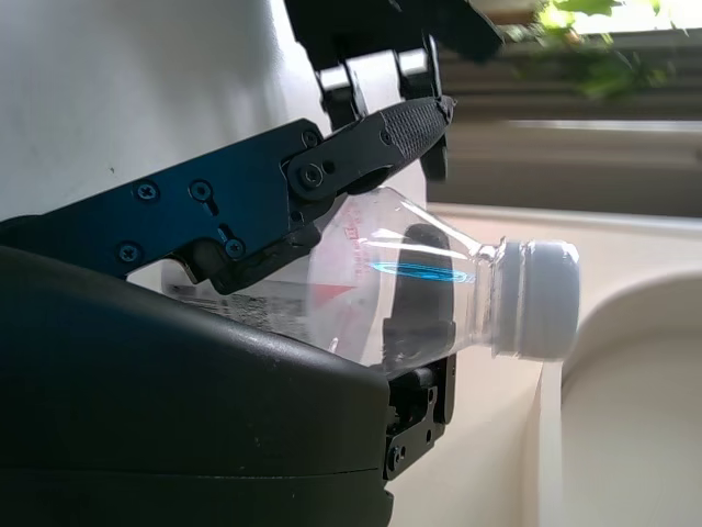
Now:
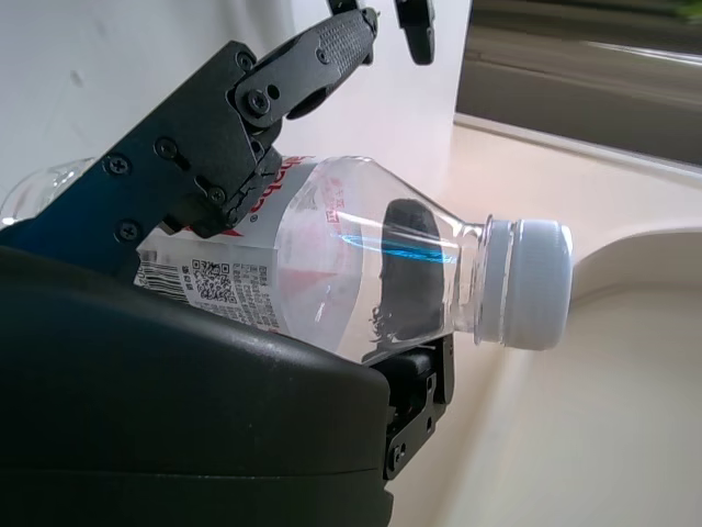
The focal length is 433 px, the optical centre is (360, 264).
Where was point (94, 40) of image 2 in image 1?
hidden
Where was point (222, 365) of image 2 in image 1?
on the gripper
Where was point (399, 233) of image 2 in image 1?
moved
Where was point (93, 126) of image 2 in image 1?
hidden
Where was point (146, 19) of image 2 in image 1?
hidden
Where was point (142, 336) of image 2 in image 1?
on the gripper
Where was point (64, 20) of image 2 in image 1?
hidden
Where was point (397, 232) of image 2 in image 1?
moved
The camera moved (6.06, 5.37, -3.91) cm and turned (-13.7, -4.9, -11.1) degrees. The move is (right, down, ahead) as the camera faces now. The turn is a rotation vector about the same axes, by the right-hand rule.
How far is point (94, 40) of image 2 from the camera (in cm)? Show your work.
Match in image 1: hidden, so can't triangulate
Estimated depth ~ 22.0 cm
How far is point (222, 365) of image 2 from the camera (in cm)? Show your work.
Match in image 1: it moves with the camera, so can't triangulate
Estimated depth ~ 5.9 cm
